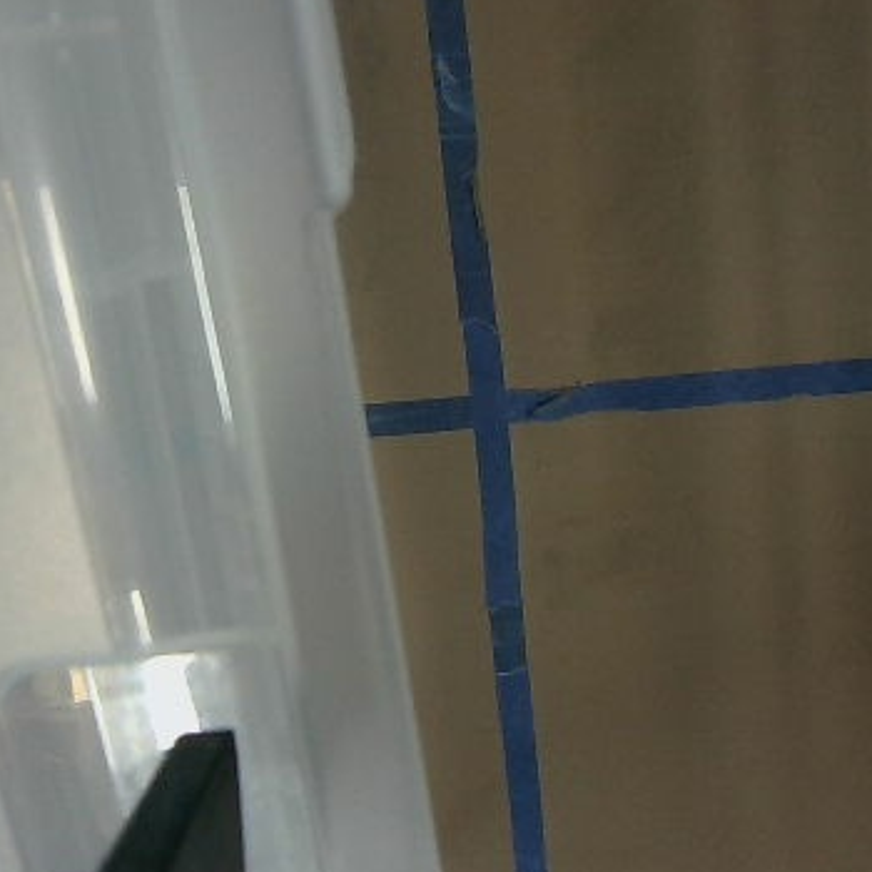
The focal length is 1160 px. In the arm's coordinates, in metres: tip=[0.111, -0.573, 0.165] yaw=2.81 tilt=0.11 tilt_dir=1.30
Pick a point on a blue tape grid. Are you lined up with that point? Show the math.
Blue tape grid: pixel (484, 412)
Going straight down, the gripper lands at: (537, 408)
Offset right in the image ≈ -0.015 m
Offset up in the image ≈ -0.001 m
Image right, in the arm's axes = (cos(yaw), sin(yaw)) = (cos(2.81), sin(2.81)) = (-0.946, 0.326)
Image up, in the arm's axes = (-sin(yaw), cos(yaw)) = (-0.326, -0.946)
Move = offset right · image right + offset up · image up = -0.015 · (-0.946, 0.326) + (-0.001) · (-0.326, -0.946) = (0.015, -0.004) m
Goal = tip + move = (0.111, -0.573) + (0.015, -0.004) = (0.126, -0.577) m
Distance to move = √(0.015² + (-0.004)²) = 0.016 m
Lined up (within 0.02 m)? 0.016 < 0.02, so yes
